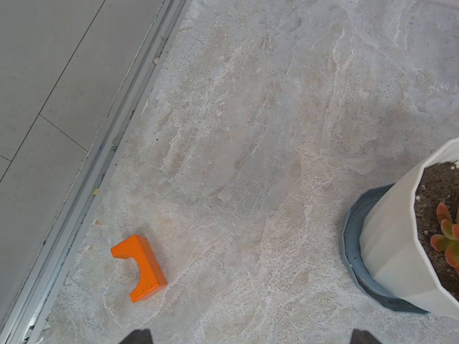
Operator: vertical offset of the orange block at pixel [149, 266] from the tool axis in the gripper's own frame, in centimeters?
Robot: down 8.9
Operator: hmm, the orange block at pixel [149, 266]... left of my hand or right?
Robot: left
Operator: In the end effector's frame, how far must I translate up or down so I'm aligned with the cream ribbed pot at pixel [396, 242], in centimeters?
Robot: down 2.9
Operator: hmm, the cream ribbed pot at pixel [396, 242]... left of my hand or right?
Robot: right
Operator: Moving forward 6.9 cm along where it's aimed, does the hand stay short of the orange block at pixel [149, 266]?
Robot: yep
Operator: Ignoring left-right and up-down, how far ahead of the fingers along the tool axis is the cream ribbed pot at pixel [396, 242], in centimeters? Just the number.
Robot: 9.6
